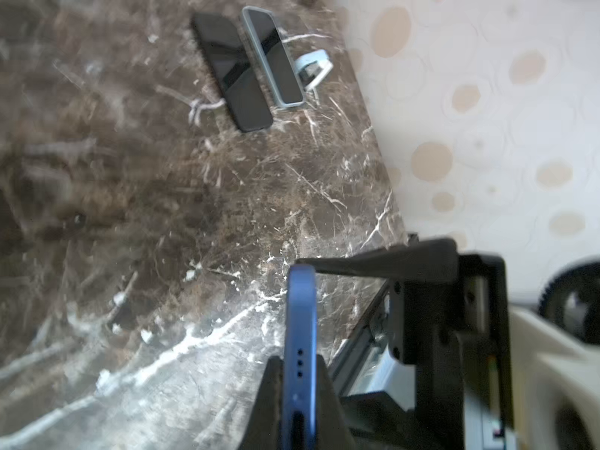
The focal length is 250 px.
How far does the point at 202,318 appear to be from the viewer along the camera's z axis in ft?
0.863

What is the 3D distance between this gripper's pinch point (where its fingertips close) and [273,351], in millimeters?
249

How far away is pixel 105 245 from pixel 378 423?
24.2cm

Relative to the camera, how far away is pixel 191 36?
1.052 ft

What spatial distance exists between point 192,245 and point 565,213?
0.783 metres

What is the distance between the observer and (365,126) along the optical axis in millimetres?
658

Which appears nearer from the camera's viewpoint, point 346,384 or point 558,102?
point 346,384

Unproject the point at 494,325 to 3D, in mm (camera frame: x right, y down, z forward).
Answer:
(94, 45, 124)

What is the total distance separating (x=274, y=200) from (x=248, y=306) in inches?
5.74

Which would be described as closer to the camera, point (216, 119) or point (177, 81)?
point (177, 81)

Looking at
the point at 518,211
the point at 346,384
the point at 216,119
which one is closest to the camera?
the point at 216,119

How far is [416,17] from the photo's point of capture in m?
0.628

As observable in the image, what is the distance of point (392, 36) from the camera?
0.669 meters

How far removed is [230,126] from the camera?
338mm

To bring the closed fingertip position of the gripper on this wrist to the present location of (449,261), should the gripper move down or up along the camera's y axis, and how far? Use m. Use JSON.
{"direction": "up", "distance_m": 0.034}

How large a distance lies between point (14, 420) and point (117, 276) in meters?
0.100

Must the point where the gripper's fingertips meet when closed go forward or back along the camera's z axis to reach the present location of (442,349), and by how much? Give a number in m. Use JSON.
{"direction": "forward", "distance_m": 0.035}

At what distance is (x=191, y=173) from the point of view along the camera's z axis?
0.285 meters

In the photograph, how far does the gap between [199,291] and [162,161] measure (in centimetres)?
13.5

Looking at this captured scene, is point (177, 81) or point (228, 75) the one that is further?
point (228, 75)

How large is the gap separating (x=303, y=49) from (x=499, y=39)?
0.430 meters

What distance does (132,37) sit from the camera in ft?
0.868

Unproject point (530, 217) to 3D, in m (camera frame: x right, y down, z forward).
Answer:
(0.556, -0.018, 0.622)

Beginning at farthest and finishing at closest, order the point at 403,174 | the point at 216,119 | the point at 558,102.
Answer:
the point at 403,174 > the point at 558,102 > the point at 216,119

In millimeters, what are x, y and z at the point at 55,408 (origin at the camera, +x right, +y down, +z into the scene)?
(-175, 122, 175)

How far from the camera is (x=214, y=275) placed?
11.09 inches

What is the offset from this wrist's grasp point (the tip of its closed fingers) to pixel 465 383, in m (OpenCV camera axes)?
(0.078, 0.016, 0.022)
